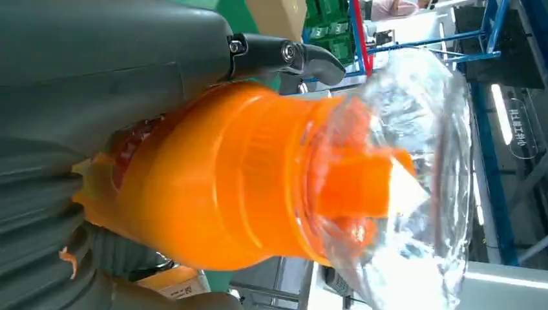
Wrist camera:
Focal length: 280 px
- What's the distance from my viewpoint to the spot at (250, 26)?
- 82.6 cm
